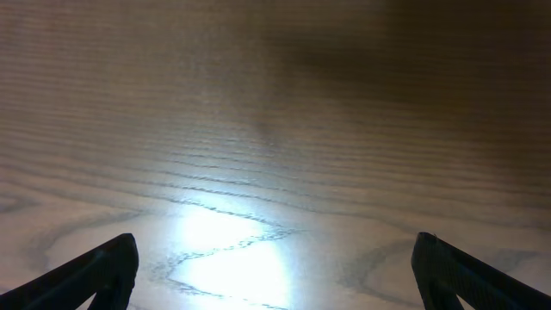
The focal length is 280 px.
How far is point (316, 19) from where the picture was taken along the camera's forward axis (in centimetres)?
17.6

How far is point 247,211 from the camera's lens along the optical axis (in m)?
0.194

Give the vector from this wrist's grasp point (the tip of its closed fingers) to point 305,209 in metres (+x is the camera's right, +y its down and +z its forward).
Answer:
(0.022, 0.004, 0.097)

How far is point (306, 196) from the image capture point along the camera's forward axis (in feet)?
0.627

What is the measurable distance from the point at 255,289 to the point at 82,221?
135mm

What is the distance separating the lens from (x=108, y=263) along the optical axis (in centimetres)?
7.9

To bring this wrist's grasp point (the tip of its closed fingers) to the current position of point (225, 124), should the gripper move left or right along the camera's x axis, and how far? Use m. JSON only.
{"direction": "left", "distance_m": 0.031}

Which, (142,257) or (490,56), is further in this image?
(142,257)

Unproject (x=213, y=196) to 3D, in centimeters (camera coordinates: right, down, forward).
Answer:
(-4.2, 3.0, 19.4)

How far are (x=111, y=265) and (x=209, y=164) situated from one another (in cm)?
11.4

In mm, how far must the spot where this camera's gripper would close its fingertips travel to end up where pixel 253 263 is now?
114

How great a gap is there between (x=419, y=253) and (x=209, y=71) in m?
0.155

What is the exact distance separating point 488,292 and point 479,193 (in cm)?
15.1

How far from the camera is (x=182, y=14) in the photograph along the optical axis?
0.180 meters

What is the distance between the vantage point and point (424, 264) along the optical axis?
0.089m

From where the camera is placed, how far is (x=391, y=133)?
7.21 inches

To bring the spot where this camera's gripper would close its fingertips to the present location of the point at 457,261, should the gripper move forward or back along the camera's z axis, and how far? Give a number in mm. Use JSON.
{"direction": "back", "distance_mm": 21}

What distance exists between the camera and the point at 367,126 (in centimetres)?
18.3

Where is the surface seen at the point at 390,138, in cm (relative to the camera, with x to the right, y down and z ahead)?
(7.7, -1.0, 18.4)

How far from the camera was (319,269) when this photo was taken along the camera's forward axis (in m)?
0.197

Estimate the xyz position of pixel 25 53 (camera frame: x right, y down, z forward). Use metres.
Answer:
(-0.168, -0.068, 0.188)

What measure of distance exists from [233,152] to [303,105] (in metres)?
0.056

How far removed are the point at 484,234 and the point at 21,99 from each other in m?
0.332
